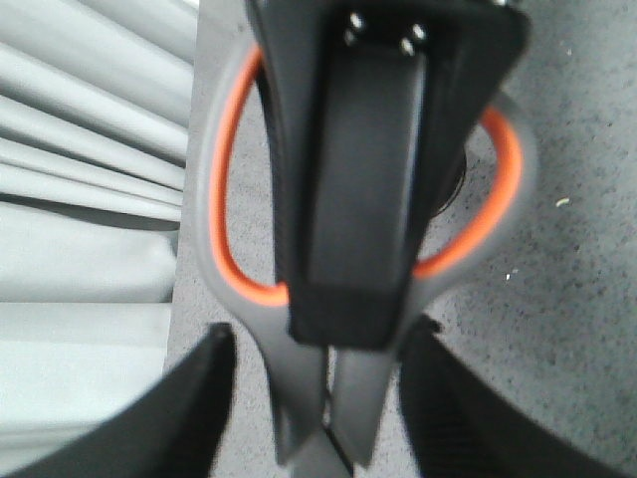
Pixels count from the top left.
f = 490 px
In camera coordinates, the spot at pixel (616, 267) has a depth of 28 cm.
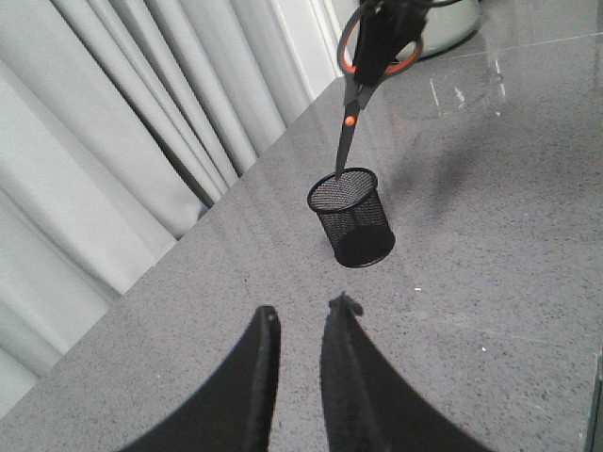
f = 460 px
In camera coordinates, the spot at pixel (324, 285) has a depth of 58 cm.
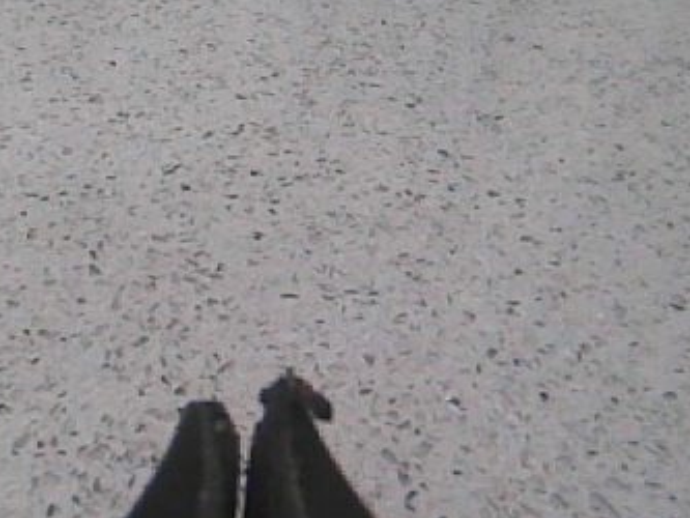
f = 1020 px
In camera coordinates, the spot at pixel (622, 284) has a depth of 22 cm.
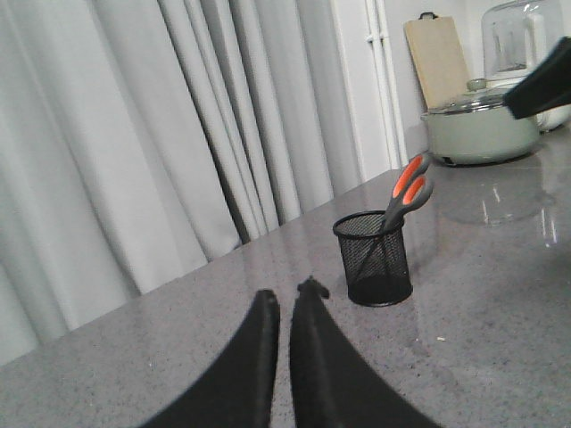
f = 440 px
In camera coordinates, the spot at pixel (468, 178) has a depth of 96 cm.
